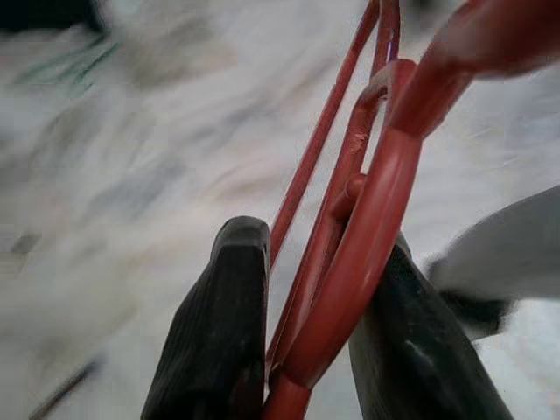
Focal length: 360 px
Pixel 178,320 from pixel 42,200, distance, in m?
1.05 m

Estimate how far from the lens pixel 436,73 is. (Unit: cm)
8 cm

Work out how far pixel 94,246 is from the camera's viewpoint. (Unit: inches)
34 in

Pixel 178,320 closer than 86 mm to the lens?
Yes

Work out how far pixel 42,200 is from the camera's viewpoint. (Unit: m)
0.91 m

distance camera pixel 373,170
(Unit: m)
0.06 m

